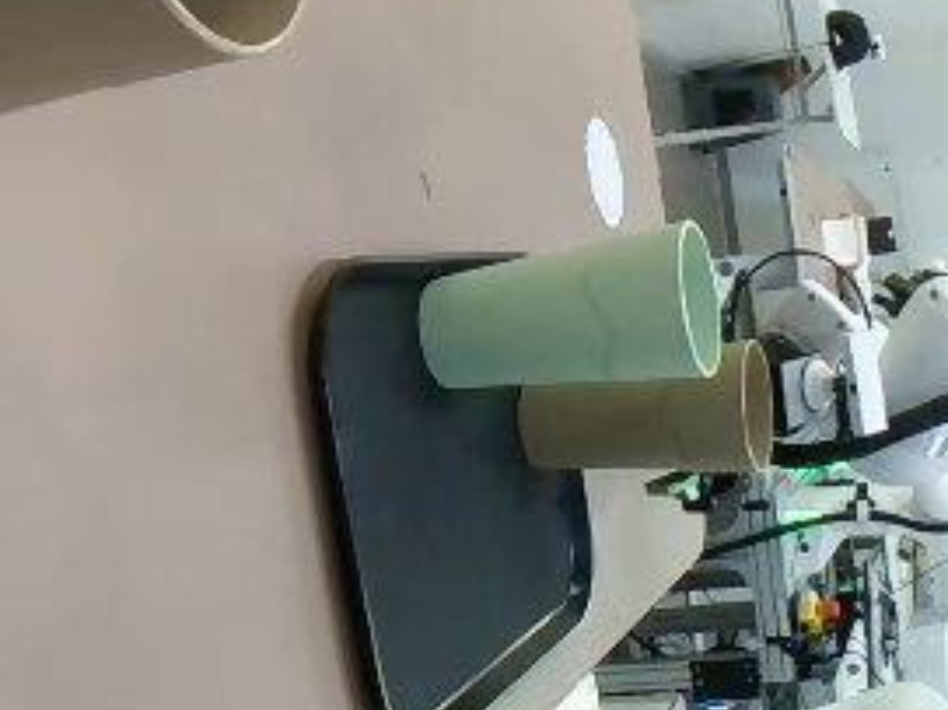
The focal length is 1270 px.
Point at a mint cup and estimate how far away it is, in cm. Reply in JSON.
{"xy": [624, 306], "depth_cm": 65.3}
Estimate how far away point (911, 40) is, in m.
5.10
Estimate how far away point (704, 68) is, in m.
4.97
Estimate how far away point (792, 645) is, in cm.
264.4
